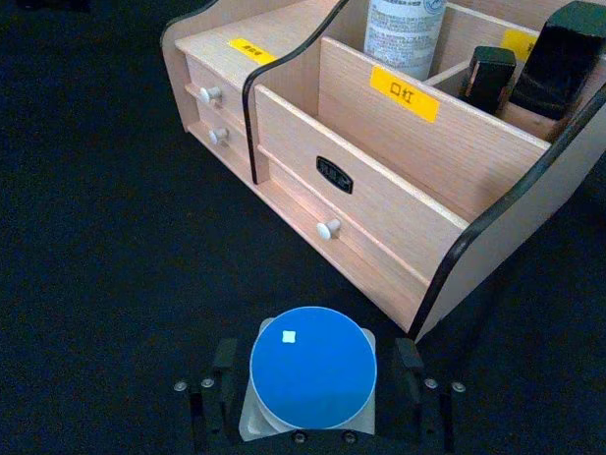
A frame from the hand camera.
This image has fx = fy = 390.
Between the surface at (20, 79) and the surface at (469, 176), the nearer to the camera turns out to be the surface at (469, 176).
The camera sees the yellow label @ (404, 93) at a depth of 22.5 cm.
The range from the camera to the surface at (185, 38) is 30.8 cm.
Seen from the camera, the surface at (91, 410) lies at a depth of 20.7 cm.
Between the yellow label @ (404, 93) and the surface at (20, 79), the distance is 44.8 cm.
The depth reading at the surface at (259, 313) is 24.3 cm.
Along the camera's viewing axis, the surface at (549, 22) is 17.0 cm out.
